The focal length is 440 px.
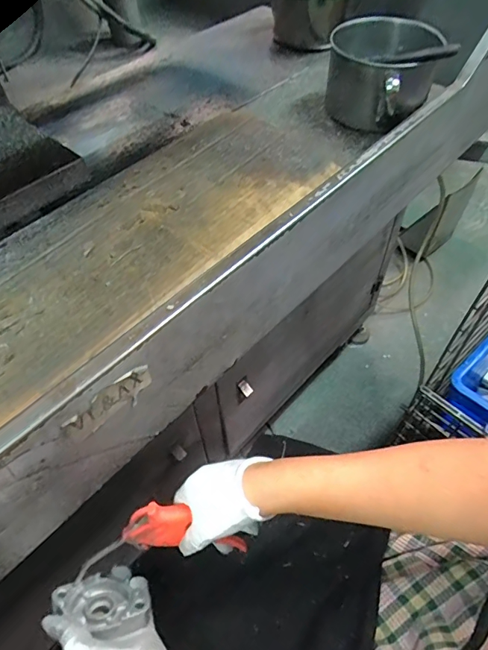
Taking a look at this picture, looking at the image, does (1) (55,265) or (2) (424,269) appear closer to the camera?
(1) (55,265)

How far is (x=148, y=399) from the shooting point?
40.1cm

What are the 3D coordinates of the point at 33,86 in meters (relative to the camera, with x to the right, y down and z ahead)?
(-0.456, -0.517, 0.959)

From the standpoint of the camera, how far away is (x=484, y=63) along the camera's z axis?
23.68 inches

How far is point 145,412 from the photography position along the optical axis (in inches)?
16.10

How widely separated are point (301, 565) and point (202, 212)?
0.40 metres

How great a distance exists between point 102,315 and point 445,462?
30.6 cm

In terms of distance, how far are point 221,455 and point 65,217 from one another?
24.05 inches

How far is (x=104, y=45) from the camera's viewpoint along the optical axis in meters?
1.01

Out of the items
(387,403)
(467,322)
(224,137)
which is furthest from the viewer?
(387,403)

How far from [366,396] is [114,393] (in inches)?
41.24

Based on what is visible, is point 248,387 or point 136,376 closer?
point 136,376

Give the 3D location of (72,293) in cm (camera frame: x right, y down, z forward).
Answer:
(-15.5, -2.9, 39.9)

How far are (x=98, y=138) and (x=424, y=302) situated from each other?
1.22m

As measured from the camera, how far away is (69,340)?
36.5 centimetres

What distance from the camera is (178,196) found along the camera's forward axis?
465 mm

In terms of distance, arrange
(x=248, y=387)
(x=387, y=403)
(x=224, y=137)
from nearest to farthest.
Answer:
(x=224, y=137) → (x=248, y=387) → (x=387, y=403)

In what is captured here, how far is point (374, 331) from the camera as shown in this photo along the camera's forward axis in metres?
1.41

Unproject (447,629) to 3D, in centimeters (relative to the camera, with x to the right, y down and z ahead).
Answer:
(17.2, 25.7, 37.3)

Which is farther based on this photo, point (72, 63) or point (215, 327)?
point (72, 63)

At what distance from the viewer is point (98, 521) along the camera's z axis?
721mm

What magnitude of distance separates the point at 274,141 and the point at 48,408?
1.259ft

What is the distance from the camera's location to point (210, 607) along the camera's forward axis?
0.49m
